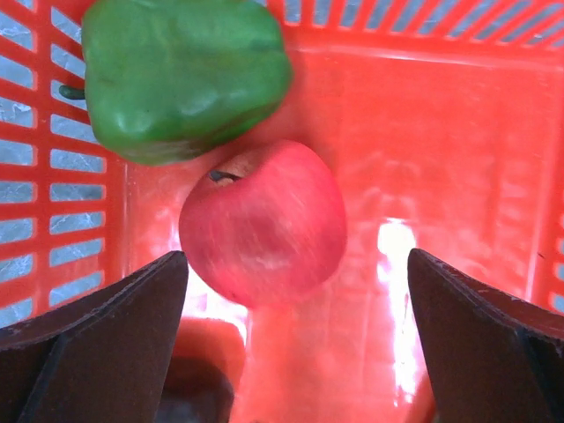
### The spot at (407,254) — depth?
22.1cm

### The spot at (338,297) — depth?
22.4cm

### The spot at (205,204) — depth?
15.6cm

